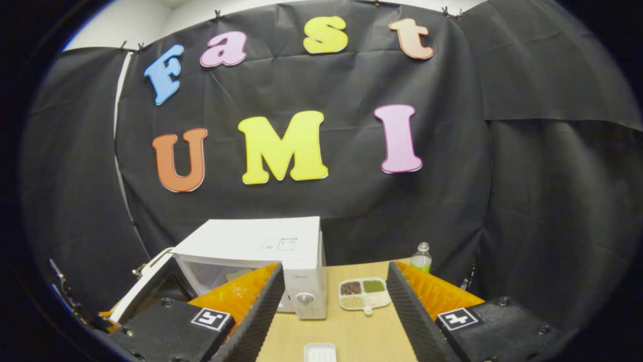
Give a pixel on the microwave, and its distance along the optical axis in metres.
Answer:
[260, 248], 0.500 metres

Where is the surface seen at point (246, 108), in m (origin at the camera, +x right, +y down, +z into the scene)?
(-0.316, -0.344, 0.800)

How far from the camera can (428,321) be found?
0.063 metres

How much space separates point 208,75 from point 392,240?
1181mm

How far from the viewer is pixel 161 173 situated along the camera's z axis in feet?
2.505

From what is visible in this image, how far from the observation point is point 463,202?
31.67 inches

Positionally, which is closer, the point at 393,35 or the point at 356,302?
the point at 356,302

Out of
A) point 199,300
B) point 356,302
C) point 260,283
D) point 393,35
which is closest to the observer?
point 199,300

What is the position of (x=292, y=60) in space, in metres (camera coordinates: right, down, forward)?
(-0.126, -0.574, 0.753)

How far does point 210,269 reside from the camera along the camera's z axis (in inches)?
20.91

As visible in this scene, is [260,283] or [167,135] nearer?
[260,283]

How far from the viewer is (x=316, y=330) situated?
0.438m

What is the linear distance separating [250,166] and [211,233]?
36.2 cm

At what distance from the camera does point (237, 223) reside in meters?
0.679

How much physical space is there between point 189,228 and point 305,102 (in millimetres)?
805

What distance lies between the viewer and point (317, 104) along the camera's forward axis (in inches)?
31.61

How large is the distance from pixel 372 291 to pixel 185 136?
3.257 feet

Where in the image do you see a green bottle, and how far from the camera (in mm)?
(421, 258), 523 mm

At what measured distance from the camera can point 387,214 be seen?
2.757 ft
